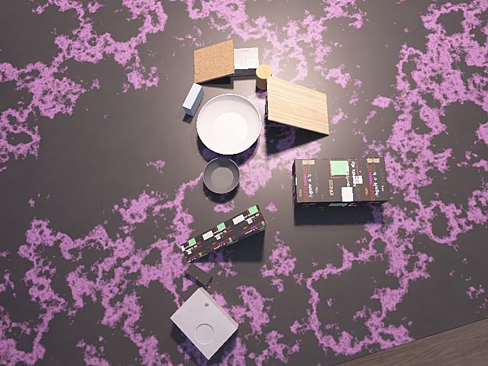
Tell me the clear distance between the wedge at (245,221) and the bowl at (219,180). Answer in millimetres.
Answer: 62
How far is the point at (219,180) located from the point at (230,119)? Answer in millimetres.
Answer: 150
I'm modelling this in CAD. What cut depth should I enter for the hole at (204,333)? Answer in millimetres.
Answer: 3
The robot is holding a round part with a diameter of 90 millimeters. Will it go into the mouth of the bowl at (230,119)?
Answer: yep
